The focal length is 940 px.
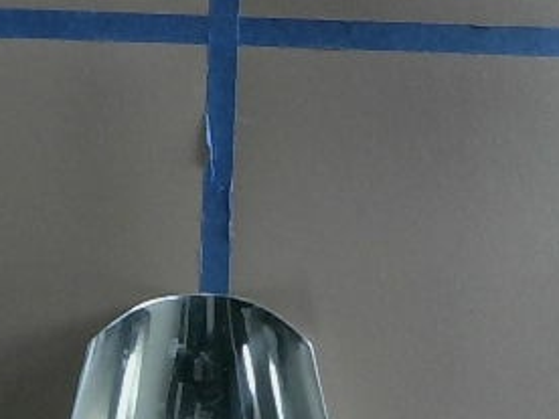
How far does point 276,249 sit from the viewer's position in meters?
0.316

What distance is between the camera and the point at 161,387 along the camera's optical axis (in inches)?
11.71

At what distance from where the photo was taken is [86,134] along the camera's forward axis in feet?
1.032

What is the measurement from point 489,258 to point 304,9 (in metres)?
0.105

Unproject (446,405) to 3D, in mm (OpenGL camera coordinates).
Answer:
(57, -66, -317)

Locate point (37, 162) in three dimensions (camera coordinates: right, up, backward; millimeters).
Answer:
(-81, 16, -314)

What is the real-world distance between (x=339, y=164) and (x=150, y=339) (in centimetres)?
8.5

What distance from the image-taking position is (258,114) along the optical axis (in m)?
0.316

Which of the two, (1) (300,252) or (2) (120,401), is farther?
(1) (300,252)

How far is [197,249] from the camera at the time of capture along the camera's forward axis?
31.5cm

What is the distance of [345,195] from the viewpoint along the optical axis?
12.47 inches

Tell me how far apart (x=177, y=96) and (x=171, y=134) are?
13mm

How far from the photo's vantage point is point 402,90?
12.49 inches

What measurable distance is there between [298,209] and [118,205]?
60 mm

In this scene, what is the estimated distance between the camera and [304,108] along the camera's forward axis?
31.6 cm

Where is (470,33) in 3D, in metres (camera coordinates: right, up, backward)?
(0.065, 0.060, -0.318)

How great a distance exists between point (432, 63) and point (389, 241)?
63mm

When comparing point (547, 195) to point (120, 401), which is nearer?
point (120, 401)

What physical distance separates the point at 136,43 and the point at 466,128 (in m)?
0.116

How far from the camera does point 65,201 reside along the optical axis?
1.031ft
